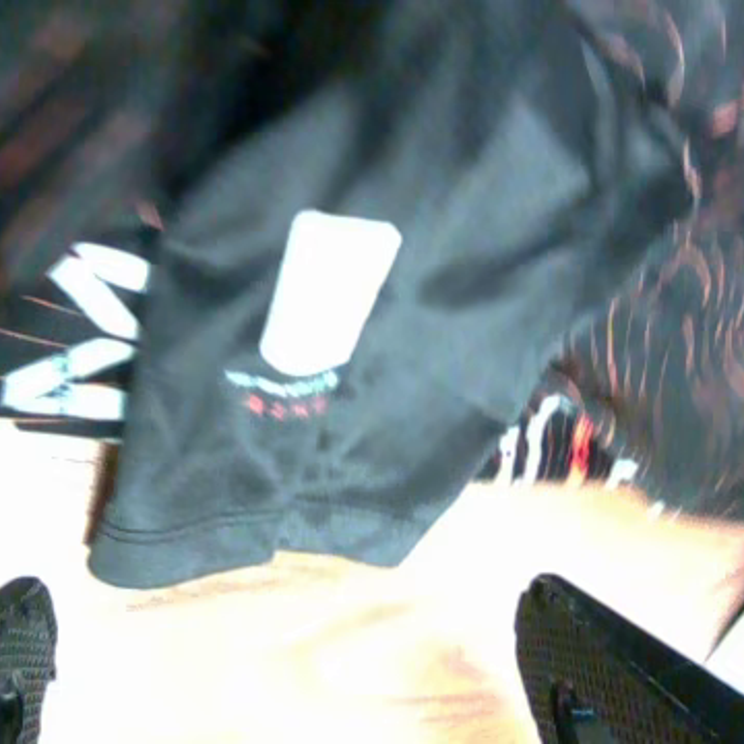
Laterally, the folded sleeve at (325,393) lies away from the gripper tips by 1.1 cm to the right.
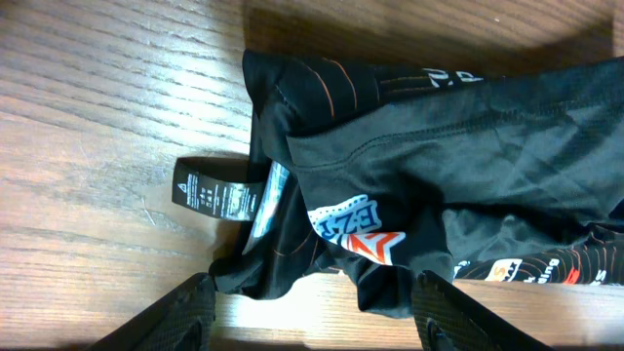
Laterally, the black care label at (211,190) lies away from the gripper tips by 5.4 cm to the left.
